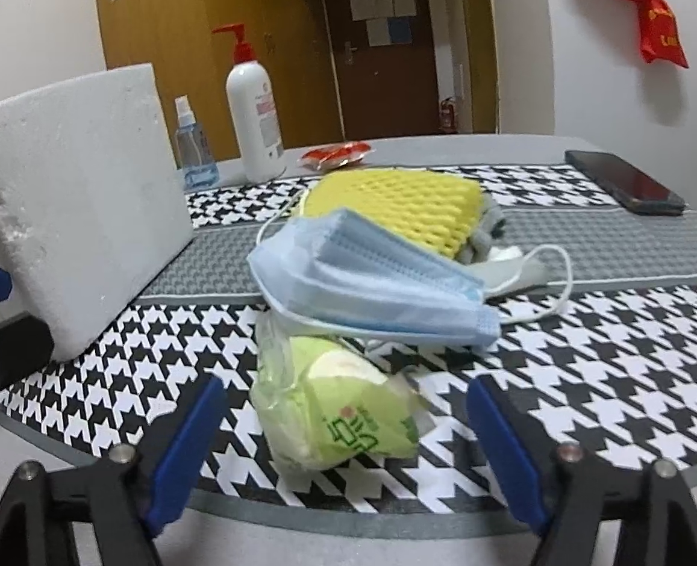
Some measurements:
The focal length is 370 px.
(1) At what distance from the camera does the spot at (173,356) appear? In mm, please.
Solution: 182 mm
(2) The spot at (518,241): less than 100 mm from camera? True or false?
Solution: false
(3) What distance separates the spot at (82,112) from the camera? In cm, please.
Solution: 17.1 cm
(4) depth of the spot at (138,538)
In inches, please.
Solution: 1.8 in
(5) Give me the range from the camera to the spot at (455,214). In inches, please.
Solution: 6.7 in
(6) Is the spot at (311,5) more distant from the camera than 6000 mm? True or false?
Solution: false
